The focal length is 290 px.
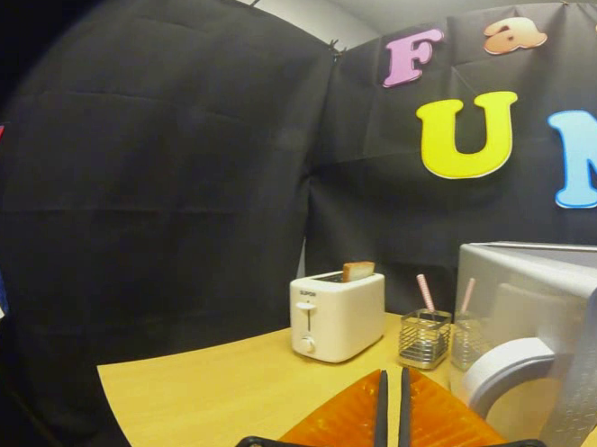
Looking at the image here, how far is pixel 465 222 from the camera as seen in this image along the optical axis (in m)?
0.654

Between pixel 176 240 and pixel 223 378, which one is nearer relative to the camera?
pixel 223 378

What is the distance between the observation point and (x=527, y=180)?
53.2 cm

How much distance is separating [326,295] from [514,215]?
1.593 feet

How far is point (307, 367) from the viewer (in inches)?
18.30

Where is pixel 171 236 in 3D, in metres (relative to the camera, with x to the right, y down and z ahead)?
(-0.391, 0.033, 0.839)

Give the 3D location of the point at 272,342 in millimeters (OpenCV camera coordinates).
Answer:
(-72, 287, 596)

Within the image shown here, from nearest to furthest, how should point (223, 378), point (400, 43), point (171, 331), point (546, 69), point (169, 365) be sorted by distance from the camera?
1. point (223, 378)
2. point (169, 365)
3. point (546, 69)
4. point (171, 331)
5. point (400, 43)

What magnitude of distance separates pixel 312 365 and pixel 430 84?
95.7 centimetres

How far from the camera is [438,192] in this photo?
72.1cm

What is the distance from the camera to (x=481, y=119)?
638 mm

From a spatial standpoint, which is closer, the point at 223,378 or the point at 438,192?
the point at 223,378

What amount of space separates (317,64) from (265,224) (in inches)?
32.99

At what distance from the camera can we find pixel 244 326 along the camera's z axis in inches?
36.91

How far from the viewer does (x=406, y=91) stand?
34.06 inches

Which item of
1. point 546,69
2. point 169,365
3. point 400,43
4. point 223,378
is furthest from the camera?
point 400,43

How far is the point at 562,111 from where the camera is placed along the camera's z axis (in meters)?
0.460

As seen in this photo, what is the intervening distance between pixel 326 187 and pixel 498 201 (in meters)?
0.600

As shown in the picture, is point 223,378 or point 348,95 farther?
point 348,95

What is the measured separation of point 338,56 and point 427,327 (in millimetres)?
1382

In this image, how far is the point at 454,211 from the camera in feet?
2.234

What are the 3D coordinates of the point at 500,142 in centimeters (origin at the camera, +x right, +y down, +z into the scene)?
(47.8, -25.6, 58.9)

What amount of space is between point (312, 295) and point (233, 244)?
50.3 centimetres
